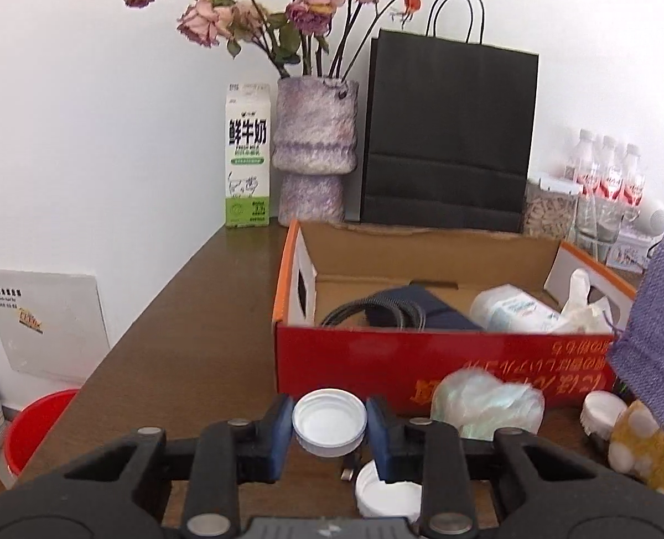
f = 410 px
The range from the camera to the milk carton @ (249, 173) is 25.1 inches.
In camera coordinates, the larger white lid @ (388, 495) has a depth of 7.5 inches.
A straight line from the small white cap @ (329, 423) to the larger white lid @ (388, 495) would be 3.8 inches long.
From the lens, the red cardboard box @ (423, 361) is about 9.6 inches away.
Relative to the camera, the crumpled plastic bag @ (487, 403) is deeper than the small white cap @ (329, 423) by 3.0 inches.
The black paper bag @ (448, 137) lies at roughly 23.2 inches from the camera.
The distance from the camera to the surface at (219, 269) is 19.6 inches.
The black paper bag @ (448, 137) and the red cardboard box @ (423, 361) are 17.6 inches apart.
